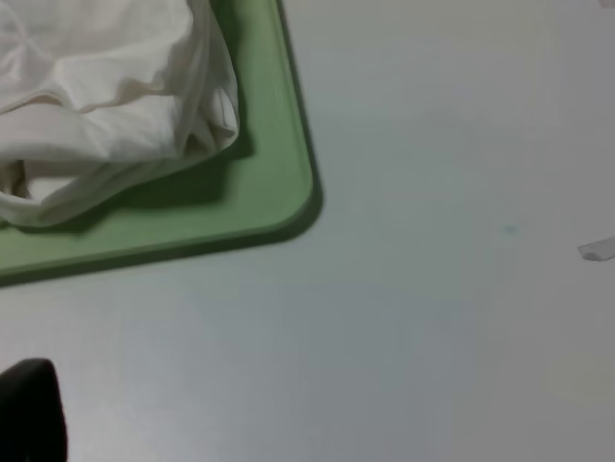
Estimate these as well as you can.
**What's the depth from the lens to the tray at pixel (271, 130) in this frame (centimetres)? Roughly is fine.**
45 cm

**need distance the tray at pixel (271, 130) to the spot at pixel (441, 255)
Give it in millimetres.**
141 mm

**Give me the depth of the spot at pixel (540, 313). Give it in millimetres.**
376 mm

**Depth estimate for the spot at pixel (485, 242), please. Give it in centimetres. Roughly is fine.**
40 cm

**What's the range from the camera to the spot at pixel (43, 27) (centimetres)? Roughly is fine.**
42 cm

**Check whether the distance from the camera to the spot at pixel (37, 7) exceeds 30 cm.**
yes

